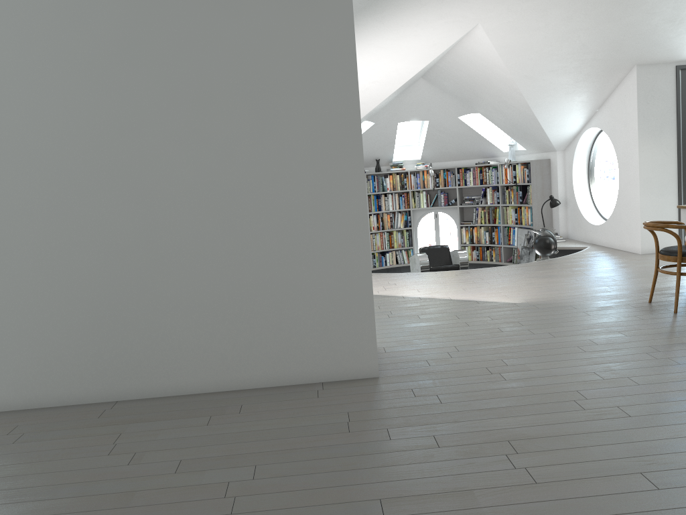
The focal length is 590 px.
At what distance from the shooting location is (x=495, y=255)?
37.6ft

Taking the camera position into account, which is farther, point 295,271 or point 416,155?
point 416,155

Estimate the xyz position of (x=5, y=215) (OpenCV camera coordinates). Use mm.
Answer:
(-2040, -145, 3591)

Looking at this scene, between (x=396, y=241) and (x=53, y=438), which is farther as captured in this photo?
(x=396, y=241)

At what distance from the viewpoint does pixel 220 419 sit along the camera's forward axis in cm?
332

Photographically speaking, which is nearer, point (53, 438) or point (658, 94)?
point (53, 438)

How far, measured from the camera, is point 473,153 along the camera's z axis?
38.1 feet

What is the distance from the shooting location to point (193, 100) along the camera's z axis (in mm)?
3587

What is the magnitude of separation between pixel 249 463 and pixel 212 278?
1.29m

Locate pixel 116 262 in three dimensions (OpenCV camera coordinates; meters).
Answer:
(-1.40, 0.14, 3.66)

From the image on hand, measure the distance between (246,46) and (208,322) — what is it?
170 cm

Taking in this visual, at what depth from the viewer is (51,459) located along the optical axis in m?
2.96

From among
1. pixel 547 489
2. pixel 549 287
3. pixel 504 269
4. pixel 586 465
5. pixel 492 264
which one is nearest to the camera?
pixel 547 489

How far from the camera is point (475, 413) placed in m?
3.14

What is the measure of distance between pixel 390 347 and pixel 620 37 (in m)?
5.01

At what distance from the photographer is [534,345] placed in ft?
13.9

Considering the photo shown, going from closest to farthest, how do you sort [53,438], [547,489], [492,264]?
[547,489] < [53,438] < [492,264]

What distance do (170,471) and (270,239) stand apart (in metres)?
1.47

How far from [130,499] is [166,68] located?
237 cm

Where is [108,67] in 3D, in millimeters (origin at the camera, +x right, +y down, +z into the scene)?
(-1400, -1026, 3540)

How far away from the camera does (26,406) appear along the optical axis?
12.2 ft

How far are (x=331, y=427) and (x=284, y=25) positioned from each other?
2332 mm

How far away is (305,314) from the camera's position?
3.75 meters
